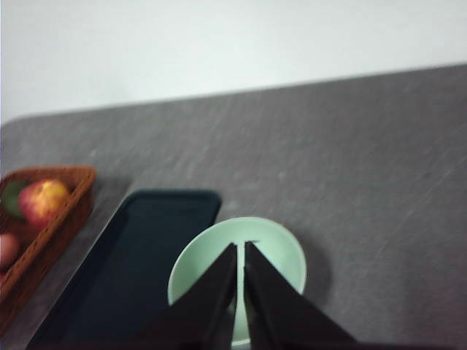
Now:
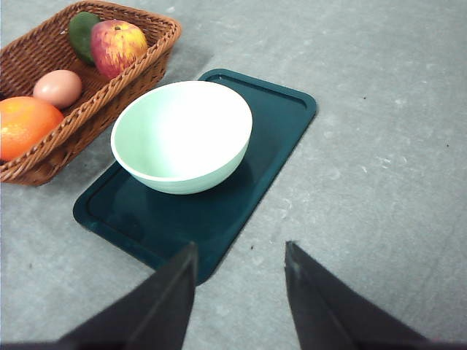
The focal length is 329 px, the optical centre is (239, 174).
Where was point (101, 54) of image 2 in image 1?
[29, 213]
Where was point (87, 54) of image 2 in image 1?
[20, 214]
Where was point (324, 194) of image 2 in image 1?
hidden
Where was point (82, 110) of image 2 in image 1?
[17, 266]
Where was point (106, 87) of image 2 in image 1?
[35, 240]
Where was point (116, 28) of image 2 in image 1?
[39, 188]
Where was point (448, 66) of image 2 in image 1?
[312, 135]
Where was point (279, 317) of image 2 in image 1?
out of view
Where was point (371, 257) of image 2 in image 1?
hidden
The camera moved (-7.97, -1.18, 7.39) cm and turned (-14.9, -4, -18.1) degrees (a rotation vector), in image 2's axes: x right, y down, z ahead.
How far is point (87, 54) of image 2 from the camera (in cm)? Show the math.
Same point in image 1: (20, 214)
Lens distortion: small
Without the rotation = (20, 214) rotated by (14.9, 4, 18.1) degrees = (58, 64)
Parallax in x = 58 - 87 = -29 px
Pixels from centre = 58 - 239 = -181 px
Depth = (focal length * move right - pixels from centre * move ahead) / parallax = (329 * (-7.97) - (-181) * 7.39) / (-29) = (-2622.13 - (-1337.59)) / (-29) = -1284.54 / (-29) = 44.3 cm
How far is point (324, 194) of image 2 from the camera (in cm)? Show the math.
Same point in image 1: hidden, so can't triangulate
Estimated depth ≈ 33.0 cm
